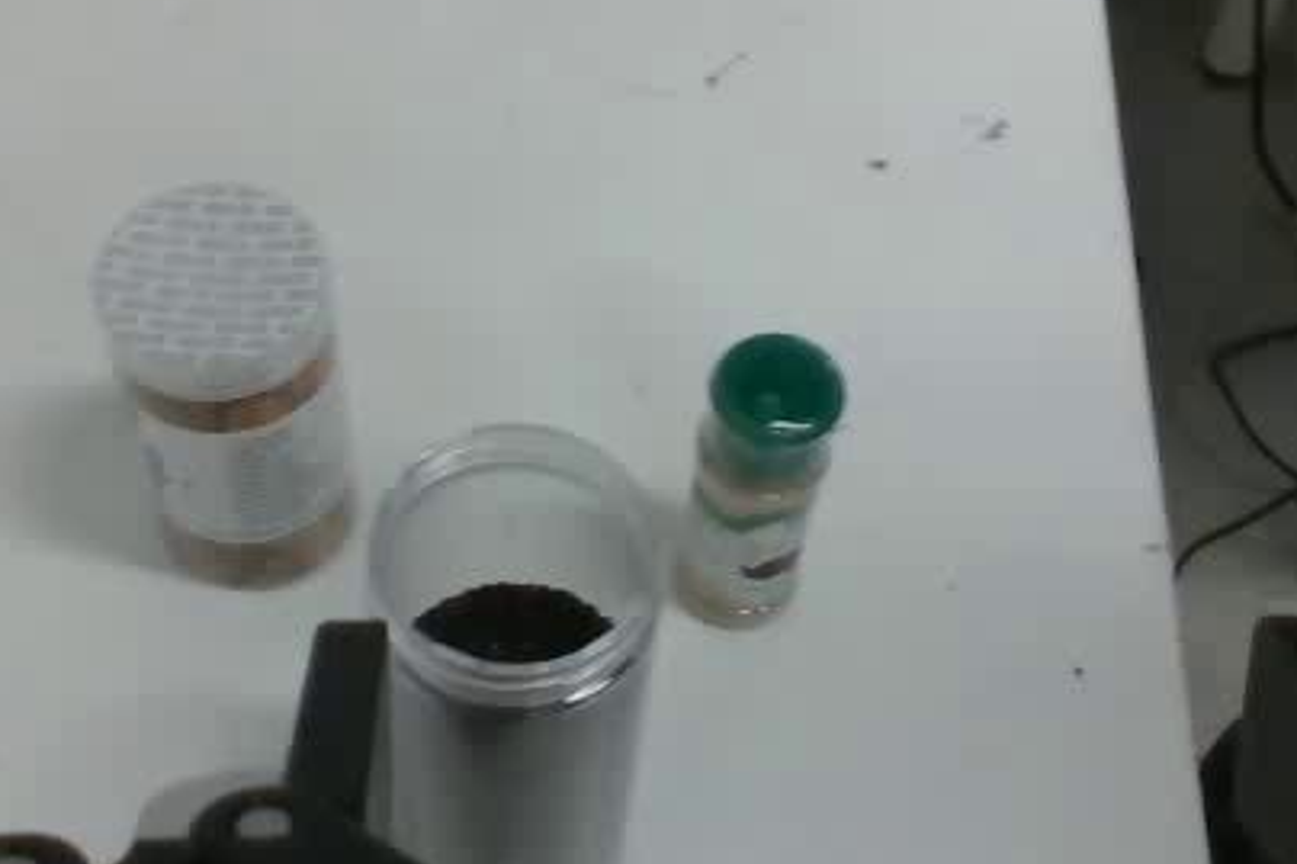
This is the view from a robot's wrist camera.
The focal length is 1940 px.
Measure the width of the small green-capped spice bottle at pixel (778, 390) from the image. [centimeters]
Around 3.3 centimeters across.
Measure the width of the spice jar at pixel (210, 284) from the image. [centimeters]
Around 5.7 centimeters across.
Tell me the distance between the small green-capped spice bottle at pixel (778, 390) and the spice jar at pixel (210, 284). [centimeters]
Roughly 15.5 centimeters.
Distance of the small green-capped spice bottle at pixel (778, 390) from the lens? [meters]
It's about 0.523 meters away.
